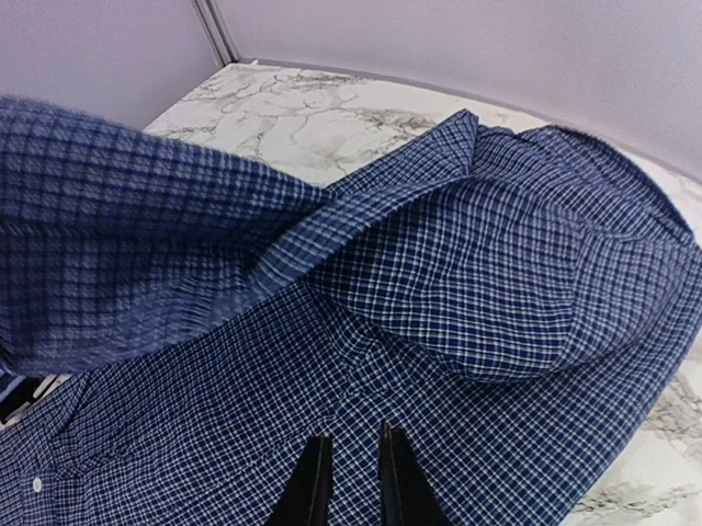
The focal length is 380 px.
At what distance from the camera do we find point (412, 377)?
0.648ft

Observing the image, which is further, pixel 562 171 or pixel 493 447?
pixel 562 171

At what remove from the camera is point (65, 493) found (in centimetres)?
19.4

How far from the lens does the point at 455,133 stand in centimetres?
29.0

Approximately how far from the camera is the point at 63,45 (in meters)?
0.392

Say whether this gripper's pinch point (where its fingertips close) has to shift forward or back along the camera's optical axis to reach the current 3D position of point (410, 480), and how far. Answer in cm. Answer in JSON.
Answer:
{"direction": "back", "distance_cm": 2.4}

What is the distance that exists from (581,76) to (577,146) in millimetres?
84

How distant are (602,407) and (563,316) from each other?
5.8 centimetres

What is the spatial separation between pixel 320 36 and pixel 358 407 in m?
0.490

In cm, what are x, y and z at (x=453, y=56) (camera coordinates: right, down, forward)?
(12.8, -23.4, 37.8)

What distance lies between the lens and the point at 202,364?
248 mm

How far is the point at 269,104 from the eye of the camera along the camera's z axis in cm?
45.4

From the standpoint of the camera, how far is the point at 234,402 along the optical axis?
0.724 ft

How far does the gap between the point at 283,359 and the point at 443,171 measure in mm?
176

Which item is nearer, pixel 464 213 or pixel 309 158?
pixel 464 213

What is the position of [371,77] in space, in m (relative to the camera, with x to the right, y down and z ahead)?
(0.038, -0.238, 0.451)

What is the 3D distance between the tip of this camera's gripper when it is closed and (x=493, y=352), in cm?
10.2

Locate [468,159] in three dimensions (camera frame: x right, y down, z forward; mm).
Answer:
(99, -79, 276)

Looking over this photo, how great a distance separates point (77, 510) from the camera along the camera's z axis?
18.6cm

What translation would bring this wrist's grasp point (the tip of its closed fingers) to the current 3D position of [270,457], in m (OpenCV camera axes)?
(-0.042, 0.062, 0.101)

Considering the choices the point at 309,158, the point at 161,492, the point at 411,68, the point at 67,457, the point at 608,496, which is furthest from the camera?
the point at 411,68

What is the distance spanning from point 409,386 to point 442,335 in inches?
1.64

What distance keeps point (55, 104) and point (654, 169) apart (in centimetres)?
76.2

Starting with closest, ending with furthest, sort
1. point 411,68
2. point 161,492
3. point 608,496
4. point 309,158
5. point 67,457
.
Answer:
1. point 608,496
2. point 161,492
3. point 67,457
4. point 309,158
5. point 411,68

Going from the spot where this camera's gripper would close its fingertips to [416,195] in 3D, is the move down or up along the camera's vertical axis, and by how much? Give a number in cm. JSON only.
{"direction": "up", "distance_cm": 8.4}

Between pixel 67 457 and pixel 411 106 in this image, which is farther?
pixel 411 106

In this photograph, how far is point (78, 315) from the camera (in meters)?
0.132
